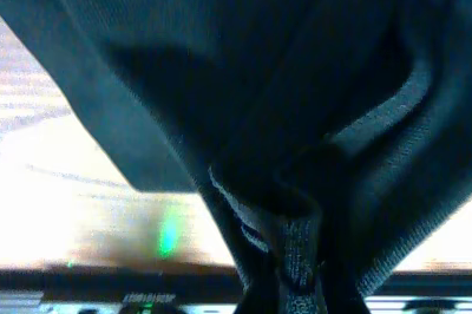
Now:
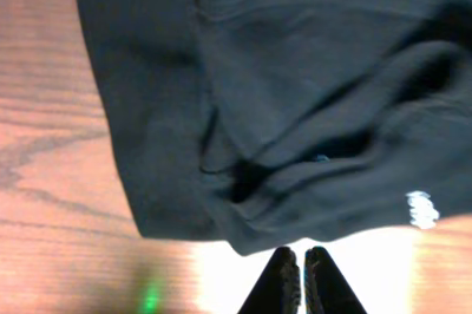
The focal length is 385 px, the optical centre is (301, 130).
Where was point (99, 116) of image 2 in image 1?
[56, 94]
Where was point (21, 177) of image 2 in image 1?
[1, 153]
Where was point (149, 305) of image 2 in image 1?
[163, 248]
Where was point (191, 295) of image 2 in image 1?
[199, 241]
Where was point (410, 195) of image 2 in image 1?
hidden
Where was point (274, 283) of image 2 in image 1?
on the gripper
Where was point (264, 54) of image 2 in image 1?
[226, 19]
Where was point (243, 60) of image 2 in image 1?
[202, 28]
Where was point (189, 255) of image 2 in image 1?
[188, 211]
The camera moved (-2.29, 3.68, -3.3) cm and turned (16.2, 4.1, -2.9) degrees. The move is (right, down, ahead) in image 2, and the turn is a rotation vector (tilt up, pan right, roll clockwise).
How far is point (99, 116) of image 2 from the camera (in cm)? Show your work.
Match in image 1: (56, 94)
Lens distortion: small
Without the rotation = (56, 94) rotated by (-16.2, -4.1, 2.9) degrees = (12, 191)
Parallax in x = 12 - 99 = -87 px
Pixels from centre = 12 - 301 = -289 px
Depth = (focal length * move right - pixels from centre * move ahead) / parallax = (385 * (-2.29) - (-289) * (-3.3)) / (-87) = (-881.65 - 953.7) / (-87) = -1835.35 / (-87) = 21.1 cm
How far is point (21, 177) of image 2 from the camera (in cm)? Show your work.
Match in image 1: (1, 153)
Lens distortion: small
Without the rotation = (1, 153) rotated by (-16.2, -4.1, 2.9) degrees = (-69, 254)
Parallax in x = -69 - 21 = -90 px
Pixels from centre = -69 - 301 = -370 px
Depth = (focal length * move right - pixels from centre * move ahead) / parallax = (385 * (-2.29) - (-370) * (-3.3)) / (-90) = (-881.65 - 1221) / (-90) = -2102.65 / (-90) = 23.4 cm
